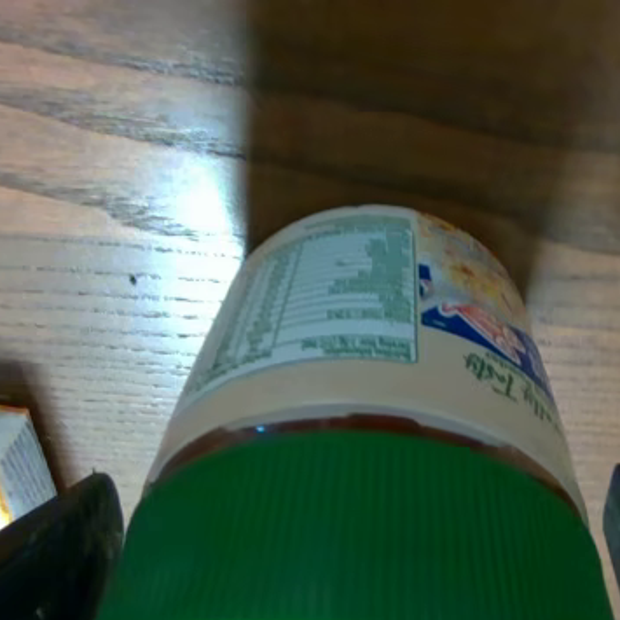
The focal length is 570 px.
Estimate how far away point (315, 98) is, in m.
0.104
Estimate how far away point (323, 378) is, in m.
0.072
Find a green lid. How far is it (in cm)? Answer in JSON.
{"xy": [341, 526], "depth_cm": 5.7}
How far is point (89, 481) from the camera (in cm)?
8.9
